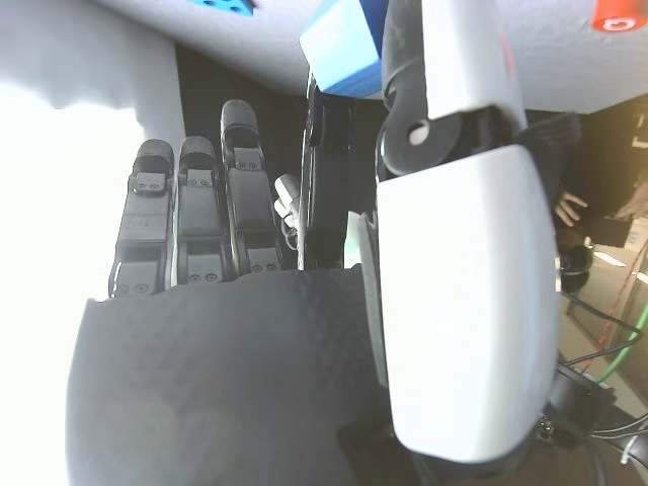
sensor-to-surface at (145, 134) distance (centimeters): 32.0
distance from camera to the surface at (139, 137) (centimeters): 31.4
